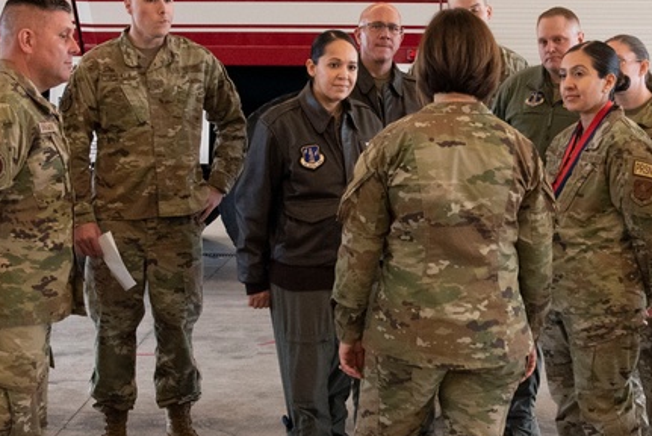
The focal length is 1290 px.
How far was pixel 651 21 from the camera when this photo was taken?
8217 mm

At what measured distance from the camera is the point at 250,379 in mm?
6537

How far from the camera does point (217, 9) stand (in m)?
7.93

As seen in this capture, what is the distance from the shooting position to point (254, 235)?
4.44 m

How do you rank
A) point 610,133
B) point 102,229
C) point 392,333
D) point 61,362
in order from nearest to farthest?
1. point 392,333
2. point 610,133
3. point 102,229
4. point 61,362

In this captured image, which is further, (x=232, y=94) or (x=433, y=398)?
(x=232, y=94)

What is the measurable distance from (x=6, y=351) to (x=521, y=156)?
1.51 m

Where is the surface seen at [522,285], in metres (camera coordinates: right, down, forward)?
(0.54, 0.18, 3.61)

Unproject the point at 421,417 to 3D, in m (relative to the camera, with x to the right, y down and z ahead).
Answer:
(0.26, 0.54, 3.52)

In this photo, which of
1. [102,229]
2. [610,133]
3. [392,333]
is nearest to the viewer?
[392,333]

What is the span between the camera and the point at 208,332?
299 inches

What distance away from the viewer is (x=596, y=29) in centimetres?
815

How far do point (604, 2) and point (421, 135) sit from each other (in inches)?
201

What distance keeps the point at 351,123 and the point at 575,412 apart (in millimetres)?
1240

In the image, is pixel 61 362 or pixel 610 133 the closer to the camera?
pixel 610 133

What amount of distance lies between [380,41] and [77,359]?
9.77 feet

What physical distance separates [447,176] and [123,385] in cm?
214

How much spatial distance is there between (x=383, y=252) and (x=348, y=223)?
0.40ft

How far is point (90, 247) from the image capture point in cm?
431

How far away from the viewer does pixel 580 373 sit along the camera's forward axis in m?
4.21

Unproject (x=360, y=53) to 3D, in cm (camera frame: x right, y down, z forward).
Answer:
(14, -65, 509)

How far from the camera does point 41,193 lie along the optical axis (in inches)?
142

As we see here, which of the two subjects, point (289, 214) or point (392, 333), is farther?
point (289, 214)
